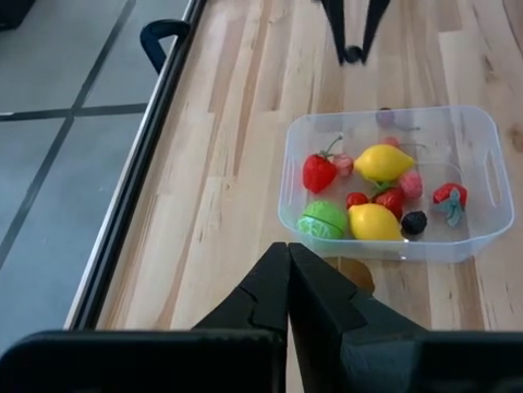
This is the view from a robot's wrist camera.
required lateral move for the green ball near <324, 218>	Right.
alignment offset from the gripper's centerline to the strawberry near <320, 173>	6.0 centimeters right; 5.8 centimeters down.
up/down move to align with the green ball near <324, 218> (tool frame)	9.2 centimeters down.
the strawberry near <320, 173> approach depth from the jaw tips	31.1 centimeters.
